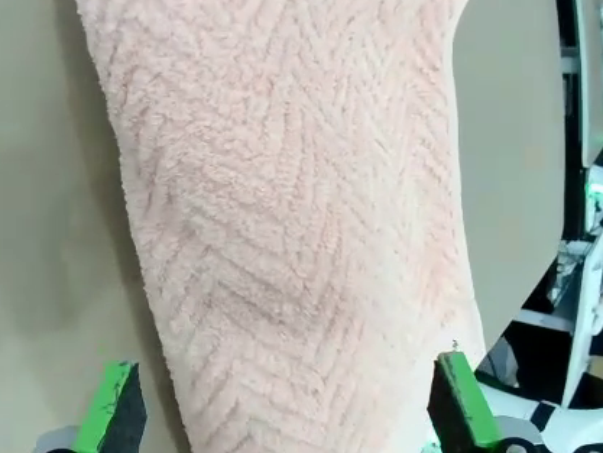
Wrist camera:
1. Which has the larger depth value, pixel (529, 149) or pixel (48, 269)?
pixel (529, 149)
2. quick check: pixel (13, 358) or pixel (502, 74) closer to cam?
pixel (13, 358)
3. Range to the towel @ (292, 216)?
0.159 m
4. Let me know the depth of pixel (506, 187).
0.498 m
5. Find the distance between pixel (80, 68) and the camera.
0.164 m
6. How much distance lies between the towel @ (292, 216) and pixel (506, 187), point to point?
0.399 m
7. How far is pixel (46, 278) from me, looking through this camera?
0.163 m
